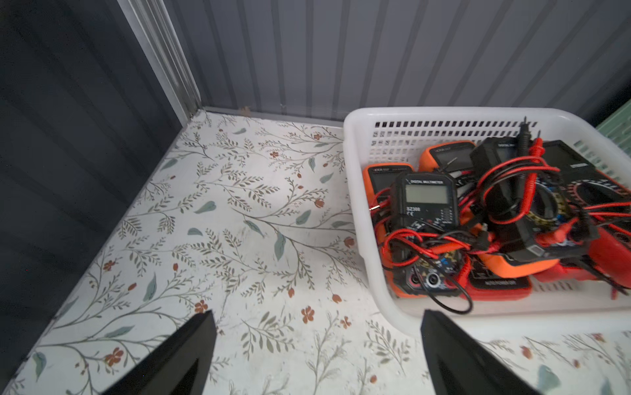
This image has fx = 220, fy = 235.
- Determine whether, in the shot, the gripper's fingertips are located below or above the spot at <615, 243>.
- below
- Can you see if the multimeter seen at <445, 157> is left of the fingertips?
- nope
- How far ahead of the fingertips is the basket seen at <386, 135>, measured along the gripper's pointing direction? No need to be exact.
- 11 inches
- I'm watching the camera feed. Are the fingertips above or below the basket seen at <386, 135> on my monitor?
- below
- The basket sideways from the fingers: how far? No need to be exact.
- 4 inches right
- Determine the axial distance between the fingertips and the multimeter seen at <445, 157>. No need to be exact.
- 9 inches
